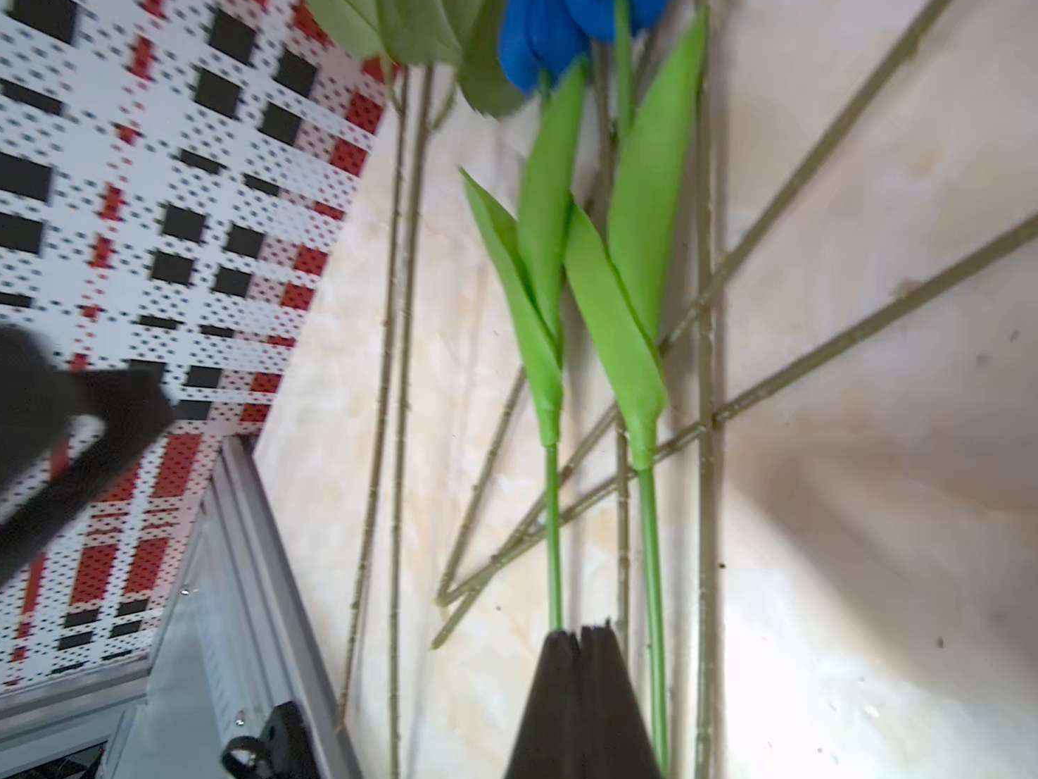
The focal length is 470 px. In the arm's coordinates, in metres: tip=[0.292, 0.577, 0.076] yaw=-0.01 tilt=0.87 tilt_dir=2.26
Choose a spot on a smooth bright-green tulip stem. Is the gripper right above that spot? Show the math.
Smooth bright-green tulip stem: pixel (643, 473)
Spot straight below the gripper: (701, 606)
Error right in the image ≈ -0.010 m
Error up in the image ≈ 0.037 m
Image right, in the arm's axes = (cos(yaw), sin(yaw)) = (cos(-0.01), sin(-0.01)) = (1.000, -0.010)
Image up, in the arm's axes = (-sin(yaw), cos(yaw)) = (0.010, 1.000)
Move = error right · image right + error up · image up = -0.010 · (1.000, -0.010) + 0.037 · (0.010, 1.000) = (-0.010, 0.037) m
Target = tip + move = (0.292, 0.577) + (-0.010, 0.037) = (0.282, 0.614) m
Distance to move = √((-0.010)² + 0.037²) = 0.038 m
Lined up (within 0.02 m)? 0.038 ≥ 0.02, so no
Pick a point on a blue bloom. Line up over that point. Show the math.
Blue bloom: pixel (545, 39)
Spot straight below the gripper: (701, 606)
Error right in the image ≈ -0.033 m
Error up in the image ≈ 0.172 m
Image right, in the arm's axes = (cos(yaw), sin(yaw)) = (cos(-0.01), sin(-0.01)) = (1.000, -0.010)
Image up, in the arm's axes = (-sin(yaw), cos(yaw)) = (0.010, 1.000)
Move = error right · image right + error up · image up = -0.033 · (1.000, -0.010) + 0.172 · (0.010, 1.000) = (-0.031, 0.172) m
Target = tip + move = (0.292, 0.577) + (-0.031, 0.172) = (0.261, 0.749) m
Distance to move = √((-0.031)² + 0.172²) = 0.175 m
Lined up before moving (within 0.02 m)? 0.175 ≥ 0.02, so no
